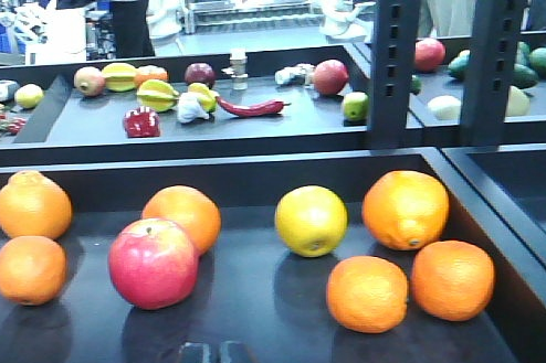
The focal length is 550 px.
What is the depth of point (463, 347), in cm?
50.5
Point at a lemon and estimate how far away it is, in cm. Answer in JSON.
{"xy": [312, 214], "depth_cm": 62.3}
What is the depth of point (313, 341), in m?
0.53
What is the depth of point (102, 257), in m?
0.71
